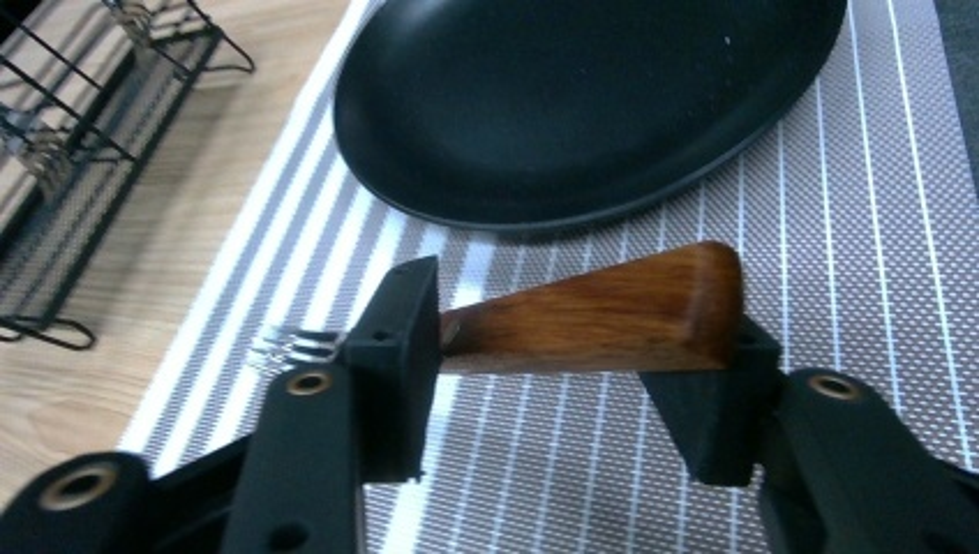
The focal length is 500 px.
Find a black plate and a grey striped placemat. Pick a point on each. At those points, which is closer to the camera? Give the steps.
Black plate: pixel (534, 111), depth ~ 22.0 cm
Grey striped placemat: pixel (841, 204), depth ~ 16.4 cm
Compare the depths: 16.4 < 22.0
Closer to the camera: grey striped placemat
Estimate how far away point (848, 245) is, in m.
0.157
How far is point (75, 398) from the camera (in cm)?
24.2
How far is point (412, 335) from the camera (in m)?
0.079
